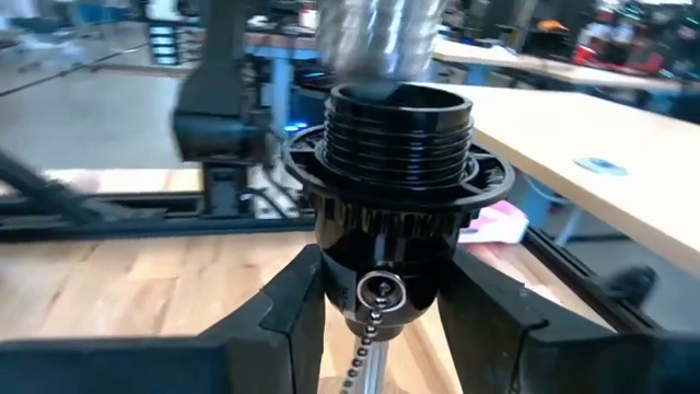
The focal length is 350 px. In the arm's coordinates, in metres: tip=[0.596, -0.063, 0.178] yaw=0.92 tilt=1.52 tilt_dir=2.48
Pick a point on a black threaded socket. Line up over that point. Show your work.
Black threaded socket: pixel (399, 153)
Going straight down, the gripper lands at: (383, 254)
Error right in the picture ≈ -0.003 m
Error up in the picture ≈ -0.020 m (measured in the arm's xy plane; from this camera angle, the point appears above the landing spot)
Picture right, in the arm's axes = (cos(yaw), sin(yaw)) = (cos(0.92), sin(0.92)) = (0.606, 0.796)
Picture up, in the arm's axes = (-sin(yaw), cos(yaw)) = (-0.796, 0.606)
Move = error right × picture right + error up × picture up = -0.003 × (0.606, 0.796) + (-0.020) × (-0.796, 0.606) = (0.014, -0.015) m
New position = tip + move = (0.596, -0.063) + (0.014, -0.015) = (0.610, -0.078) m
Length of the move = √(0.014² + (-0.015)²) = 0.021 m
Lined up to begin with (within 0.02 m)? 0.021 ≥ 0.02, so no
